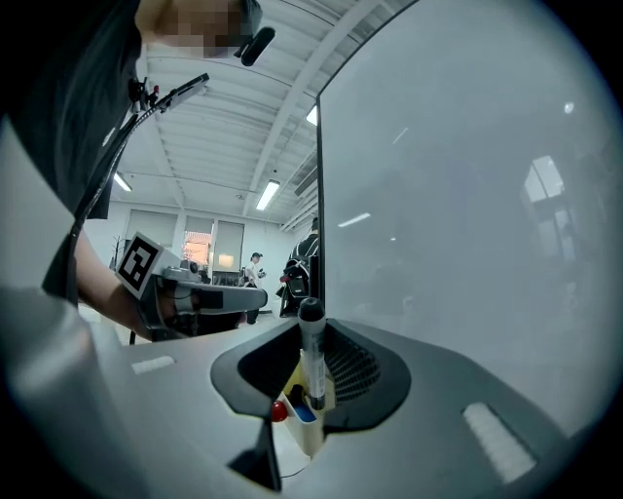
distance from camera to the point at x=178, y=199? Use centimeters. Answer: 280.0 centimeters
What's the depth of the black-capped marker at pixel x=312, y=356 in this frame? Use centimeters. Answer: 9.5 centimeters
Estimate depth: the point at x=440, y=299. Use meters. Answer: 0.113 meters
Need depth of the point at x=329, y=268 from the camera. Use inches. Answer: 10.4 inches
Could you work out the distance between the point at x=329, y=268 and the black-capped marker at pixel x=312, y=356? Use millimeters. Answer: 176 millimeters
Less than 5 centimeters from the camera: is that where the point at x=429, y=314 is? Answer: Nope
